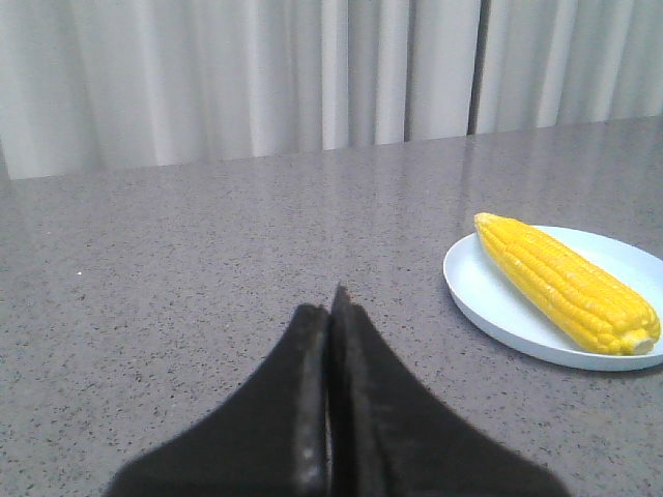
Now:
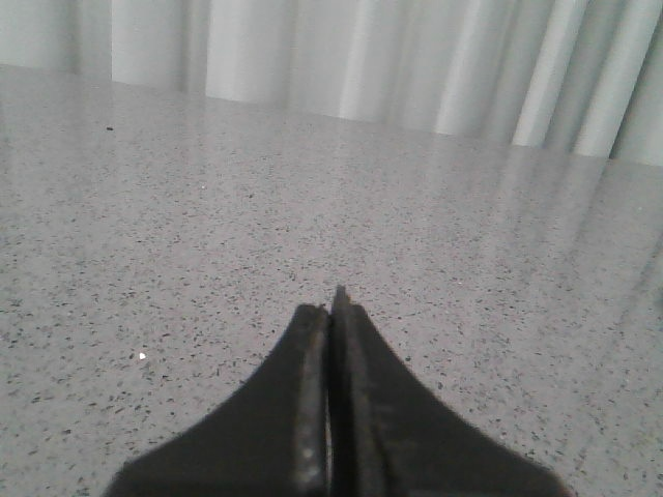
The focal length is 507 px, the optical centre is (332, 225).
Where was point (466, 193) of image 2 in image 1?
[287, 222]
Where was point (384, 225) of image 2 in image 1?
[217, 285]
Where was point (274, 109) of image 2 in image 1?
[89, 174]
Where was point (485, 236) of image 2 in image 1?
[305, 267]
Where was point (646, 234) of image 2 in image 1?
[432, 218]
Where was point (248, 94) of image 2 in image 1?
[56, 166]
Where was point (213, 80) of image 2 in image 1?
[14, 161]
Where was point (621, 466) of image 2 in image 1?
hidden
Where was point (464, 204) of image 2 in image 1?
[285, 236]
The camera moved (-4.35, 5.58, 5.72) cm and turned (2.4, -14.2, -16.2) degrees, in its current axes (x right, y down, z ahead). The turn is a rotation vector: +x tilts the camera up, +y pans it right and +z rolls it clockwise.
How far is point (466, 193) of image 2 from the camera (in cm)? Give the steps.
Same point in image 1: (287, 222)
Lens distortion: small
Corrected for the turn = (287, 222) rotated by (-2.4, 14.2, 16.2) degrees = (411, 248)
Disparity in x = 411 − 466 = -55 px
Pixels from centre = 411 − 332 = 79 px
Depth = (focal length × move right − pixels from centre × move ahead) ÷ disparity = (507 × (-4.35) − 79 × 5.72) ÷ (-55) = (-2205.45 − 451.88) ÷ (-55) = -2657.33 ÷ (-55) = 48.3 cm
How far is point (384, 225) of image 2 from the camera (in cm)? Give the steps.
Same point in image 1: (217, 285)
Lens distortion: small
Corrected for the turn = (217, 285) rotated by (-2.4, 14.2, 16.2) degrees = (328, 288)
Disparity in y = 288 − 225 = 63 px
Pixels from centre = 288 − 225 = 63 px
Depth = (focal length × move down − pixels from centre × move ahead) ÷ disparity = (507 × 5.58 − 63 × 5.72) ÷ 63 = (2829.06 − 360.36) ÷ 63 = 2468.7 ÷ 63 = 39.2 cm
